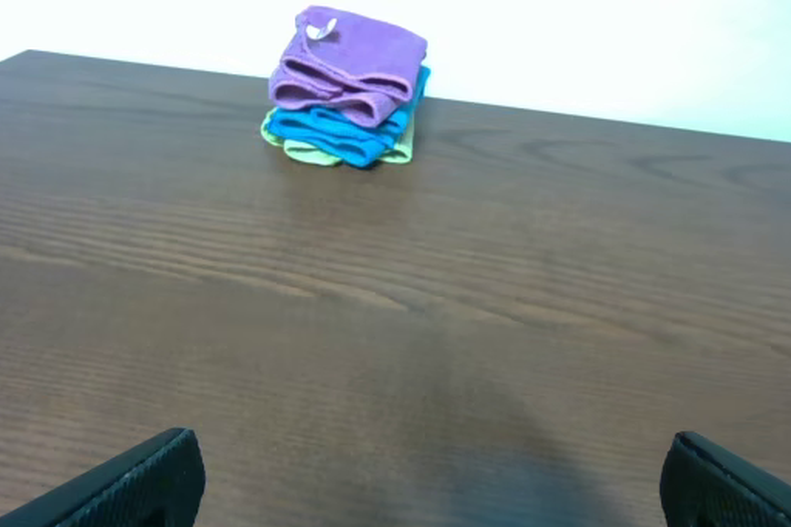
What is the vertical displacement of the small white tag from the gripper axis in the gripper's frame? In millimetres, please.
Up: 73 mm
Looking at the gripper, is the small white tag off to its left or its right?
Left
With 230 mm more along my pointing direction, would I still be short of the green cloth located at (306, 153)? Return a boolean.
True
